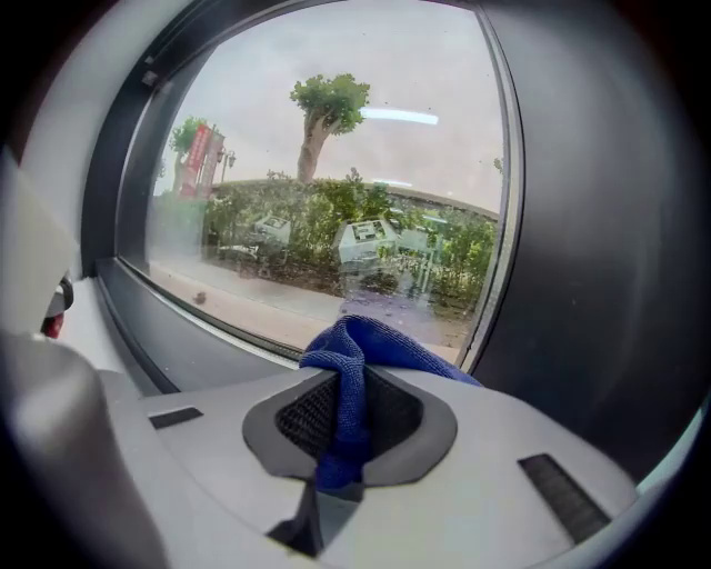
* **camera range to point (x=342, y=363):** 8.8 cm
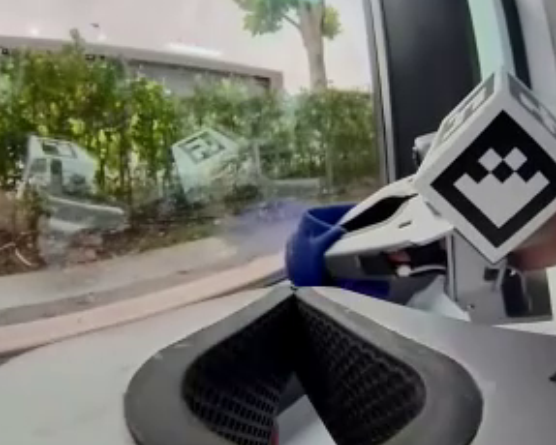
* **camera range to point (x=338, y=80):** 34.7 cm
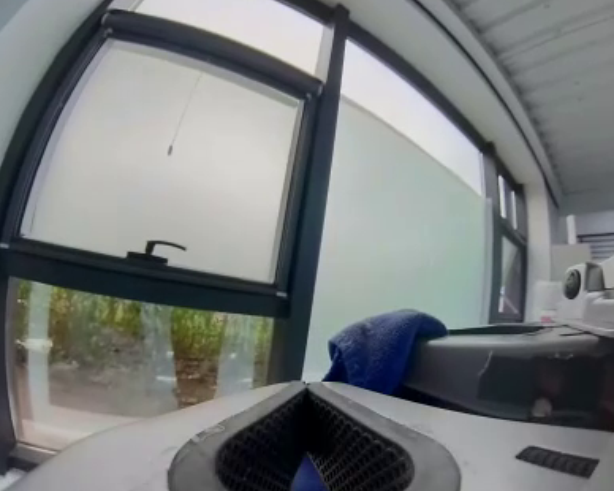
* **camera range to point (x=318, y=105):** 89.3 cm
